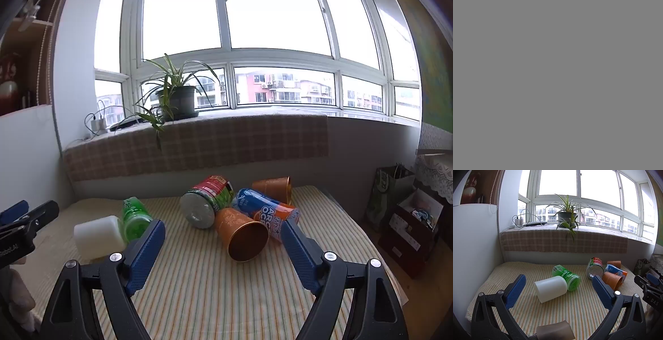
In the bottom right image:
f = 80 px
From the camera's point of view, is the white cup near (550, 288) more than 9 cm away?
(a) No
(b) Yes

b

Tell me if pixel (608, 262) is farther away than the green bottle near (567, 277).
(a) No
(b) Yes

b

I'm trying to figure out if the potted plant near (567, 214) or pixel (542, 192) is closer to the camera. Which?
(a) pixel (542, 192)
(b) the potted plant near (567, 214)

b

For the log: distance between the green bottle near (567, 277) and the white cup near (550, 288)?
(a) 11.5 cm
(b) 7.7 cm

b

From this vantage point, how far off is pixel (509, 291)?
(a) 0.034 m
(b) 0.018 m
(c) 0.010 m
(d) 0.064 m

d

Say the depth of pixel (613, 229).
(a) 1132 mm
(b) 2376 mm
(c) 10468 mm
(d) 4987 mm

a

